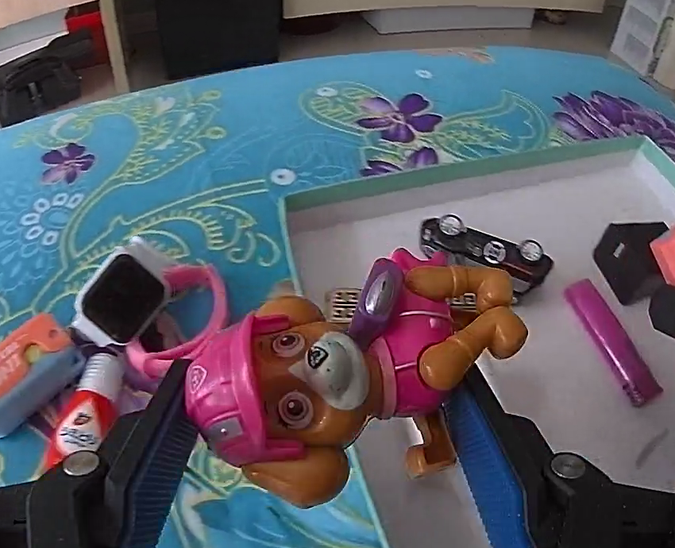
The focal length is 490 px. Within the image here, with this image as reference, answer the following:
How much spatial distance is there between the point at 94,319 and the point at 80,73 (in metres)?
1.297

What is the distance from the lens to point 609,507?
0.207 feet

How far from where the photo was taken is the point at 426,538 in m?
0.177

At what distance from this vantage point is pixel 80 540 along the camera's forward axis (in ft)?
0.181

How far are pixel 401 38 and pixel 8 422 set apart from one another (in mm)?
1500

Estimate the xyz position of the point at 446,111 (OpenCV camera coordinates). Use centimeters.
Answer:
(8.6, -12.5, 35.9)

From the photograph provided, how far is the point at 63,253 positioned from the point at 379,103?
0.250 meters

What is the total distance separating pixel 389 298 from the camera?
0.355ft

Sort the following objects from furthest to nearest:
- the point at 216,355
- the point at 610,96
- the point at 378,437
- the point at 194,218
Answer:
the point at 610,96, the point at 194,218, the point at 378,437, the point at 216,355

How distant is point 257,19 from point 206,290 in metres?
1.107

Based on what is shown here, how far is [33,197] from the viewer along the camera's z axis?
0.280 meters

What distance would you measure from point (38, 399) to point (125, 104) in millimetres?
248

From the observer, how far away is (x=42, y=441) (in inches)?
7.54

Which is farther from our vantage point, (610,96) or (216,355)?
(610,96)

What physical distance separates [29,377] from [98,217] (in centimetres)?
11.8

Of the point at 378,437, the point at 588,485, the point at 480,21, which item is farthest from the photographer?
the point at 480,21

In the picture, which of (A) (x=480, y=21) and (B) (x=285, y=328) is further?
(A) (x=480, y=21)

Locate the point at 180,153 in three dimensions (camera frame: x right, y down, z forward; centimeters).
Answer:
(-10.6, -8.1, 31.1)

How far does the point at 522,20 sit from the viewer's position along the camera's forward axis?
1.499 meters

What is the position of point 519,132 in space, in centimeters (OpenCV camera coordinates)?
(14.3, -10.8, 35.0)

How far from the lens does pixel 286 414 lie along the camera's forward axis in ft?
0.301

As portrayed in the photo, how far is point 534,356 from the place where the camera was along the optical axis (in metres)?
0.231

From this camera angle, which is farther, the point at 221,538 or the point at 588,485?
the point at 221,538
